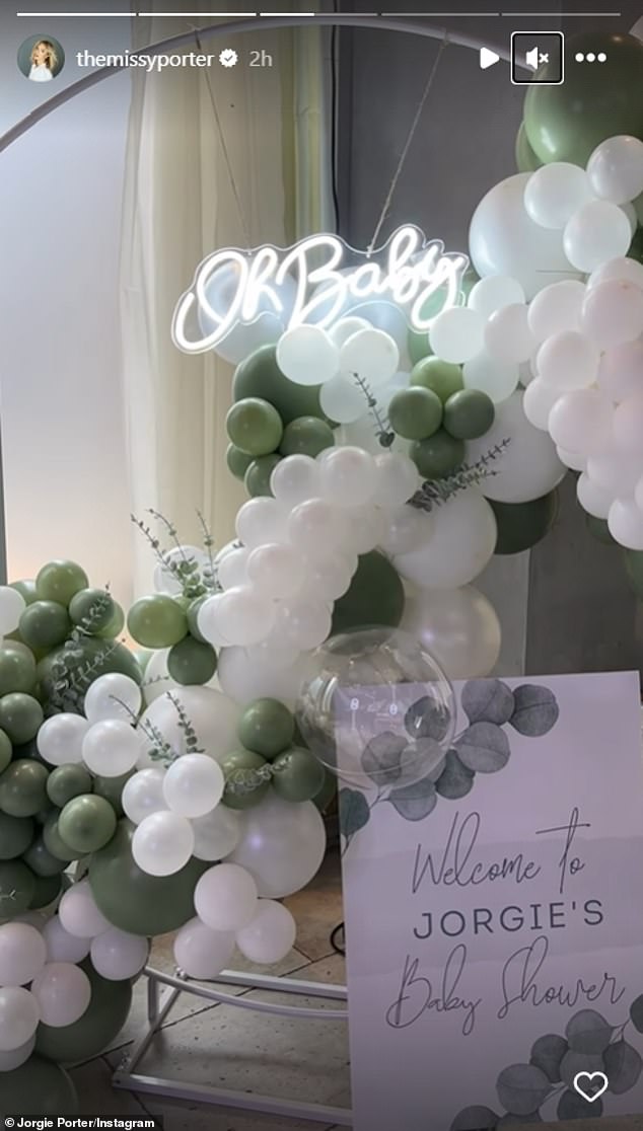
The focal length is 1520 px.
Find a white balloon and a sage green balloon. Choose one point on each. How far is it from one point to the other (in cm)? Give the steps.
White balloon: at (514, 239), depth ~ 278.3 cm
Sage green balloon: at (140, 888), depth ~ 272.8 cm
Difference in the image plane ~ 136.0 cm
Depth difference = 278.3 - 272.8 = 5.5 cm
Total distance = sqrt(difference in the image plane**2 + depth difference**2) = sqrt(136.0**2 + 5.5**2) = 136.1 cm
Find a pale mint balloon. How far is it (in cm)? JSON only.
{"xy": [455, 630], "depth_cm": 287.0}
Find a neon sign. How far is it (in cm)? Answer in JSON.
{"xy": [314, 286], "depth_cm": 288.7}
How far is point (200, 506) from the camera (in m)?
4.00
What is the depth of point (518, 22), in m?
2.88
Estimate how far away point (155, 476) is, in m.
3.94
